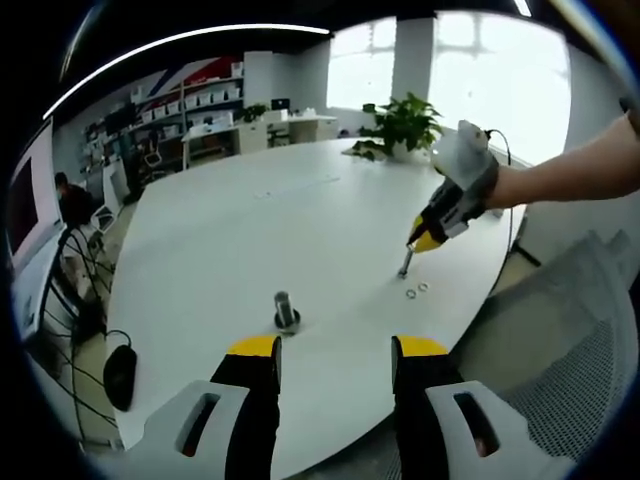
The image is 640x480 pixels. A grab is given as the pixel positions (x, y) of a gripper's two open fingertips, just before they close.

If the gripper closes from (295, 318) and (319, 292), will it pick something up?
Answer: No

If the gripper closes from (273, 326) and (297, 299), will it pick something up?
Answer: Yes

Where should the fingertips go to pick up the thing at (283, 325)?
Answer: [[270, 315], [300, 309]]

